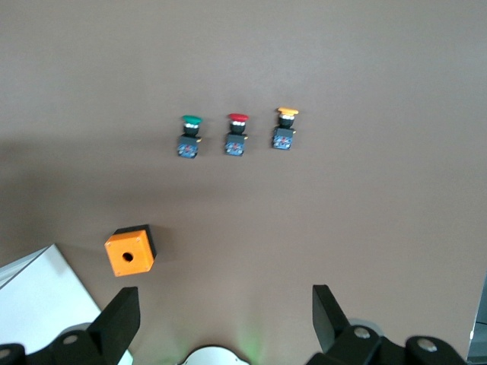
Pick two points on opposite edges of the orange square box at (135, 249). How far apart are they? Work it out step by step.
Physical size ≈ 8.6 cm
Edges: (108, 256), (152, 245)
Size in the image = √((152 - 108)² + (256 - 245)²) = 45 px
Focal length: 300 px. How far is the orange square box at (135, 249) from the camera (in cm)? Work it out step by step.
Depth = focal length · physical size / size in the image = 300 · 8.6 / 45 = 57.3 cm
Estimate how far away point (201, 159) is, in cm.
59.8
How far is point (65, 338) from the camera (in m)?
0.101
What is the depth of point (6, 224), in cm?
61.4
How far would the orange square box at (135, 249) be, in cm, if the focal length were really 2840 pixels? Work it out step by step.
Depth = focal length · physical size / size in the image = 2840 · 8.6 / 45 = 542.8 cm
